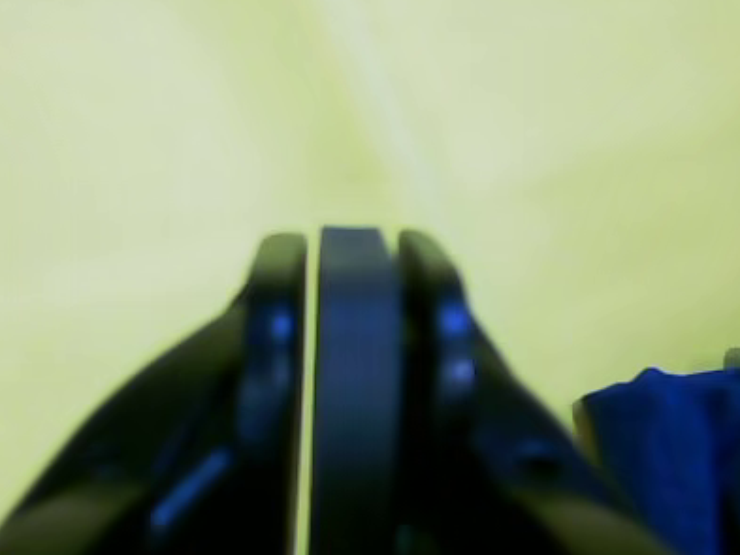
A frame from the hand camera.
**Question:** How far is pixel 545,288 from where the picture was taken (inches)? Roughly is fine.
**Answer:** Roughly 10 in.

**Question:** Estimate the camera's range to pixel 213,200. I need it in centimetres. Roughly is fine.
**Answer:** I'd say 23 cm.

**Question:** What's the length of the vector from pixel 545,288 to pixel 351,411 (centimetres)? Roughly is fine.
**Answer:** Just about 16 cm.

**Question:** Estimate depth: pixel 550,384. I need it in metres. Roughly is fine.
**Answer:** Close to 0.24 m.

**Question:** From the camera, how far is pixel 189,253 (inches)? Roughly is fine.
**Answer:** Its depth is about 9 in.

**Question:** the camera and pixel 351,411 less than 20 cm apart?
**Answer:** Yes.

